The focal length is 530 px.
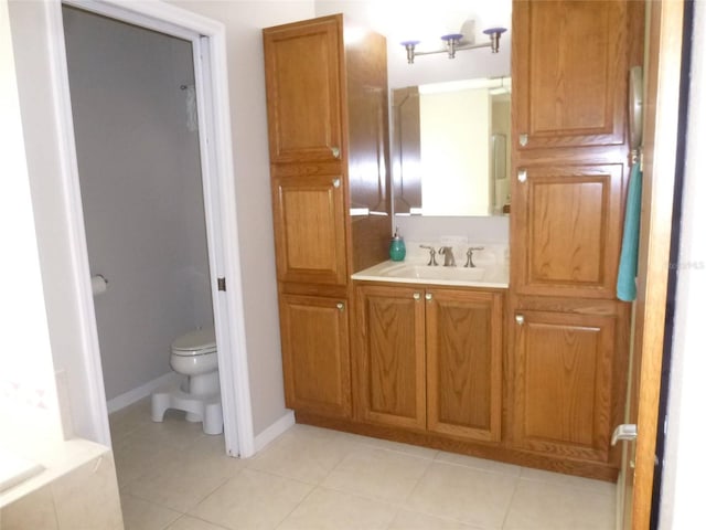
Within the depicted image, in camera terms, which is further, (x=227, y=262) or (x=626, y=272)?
(x=227, y=262)

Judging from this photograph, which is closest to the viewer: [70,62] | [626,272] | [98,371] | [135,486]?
[626,272]

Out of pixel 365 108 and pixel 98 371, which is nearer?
pixel 98 371

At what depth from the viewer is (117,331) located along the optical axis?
3336mm

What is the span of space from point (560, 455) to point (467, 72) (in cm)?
193

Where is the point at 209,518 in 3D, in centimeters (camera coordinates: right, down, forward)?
(-60, 106, 219)

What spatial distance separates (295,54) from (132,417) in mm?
2305

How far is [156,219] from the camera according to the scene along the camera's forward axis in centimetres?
357

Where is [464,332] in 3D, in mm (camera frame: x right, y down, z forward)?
(517, 313, 2426)

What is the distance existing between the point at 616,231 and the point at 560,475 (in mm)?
1134

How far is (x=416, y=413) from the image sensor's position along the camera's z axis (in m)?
2.59

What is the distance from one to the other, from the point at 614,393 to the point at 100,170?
9.91 feet

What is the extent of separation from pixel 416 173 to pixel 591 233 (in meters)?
1.10

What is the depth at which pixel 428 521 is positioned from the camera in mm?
2127

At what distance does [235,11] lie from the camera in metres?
2.46

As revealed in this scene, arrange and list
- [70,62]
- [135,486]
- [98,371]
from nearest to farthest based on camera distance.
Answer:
[98,371] < [135,486] < [70,62]

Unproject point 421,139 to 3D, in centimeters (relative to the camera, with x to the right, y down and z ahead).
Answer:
(38, -69, 291)

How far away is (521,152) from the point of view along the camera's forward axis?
7.18 feet

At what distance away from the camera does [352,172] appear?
102 inches

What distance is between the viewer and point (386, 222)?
9.84ft

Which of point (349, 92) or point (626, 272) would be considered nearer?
point (626, 272)

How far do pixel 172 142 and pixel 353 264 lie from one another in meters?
1.83

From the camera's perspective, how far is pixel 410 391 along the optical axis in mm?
2586
